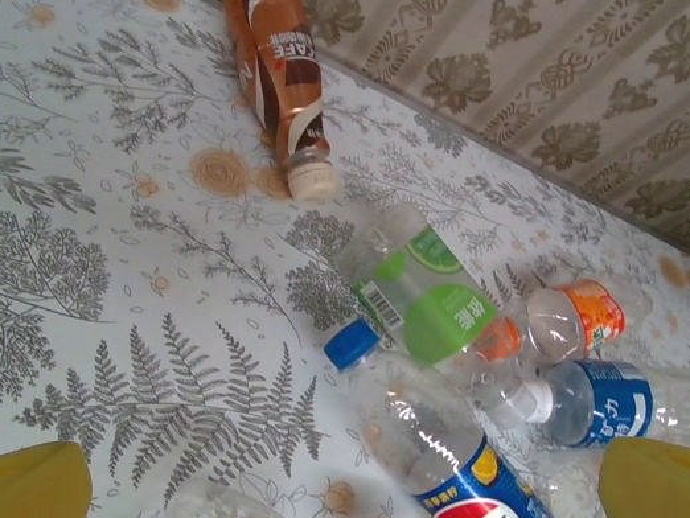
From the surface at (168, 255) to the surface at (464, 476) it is 20.9 cm.
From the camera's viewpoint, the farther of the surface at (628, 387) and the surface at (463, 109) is the surface at (463, 109).
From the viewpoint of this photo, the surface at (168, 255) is 30.7 cm away.
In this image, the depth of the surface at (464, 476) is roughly 26.9 cm.
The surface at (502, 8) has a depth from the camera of 43.3 cm.
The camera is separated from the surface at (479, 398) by 34.0 cm.
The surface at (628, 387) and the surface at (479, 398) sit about 10.7 cm from each other.
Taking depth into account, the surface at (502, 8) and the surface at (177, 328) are 36.3 cm apart.
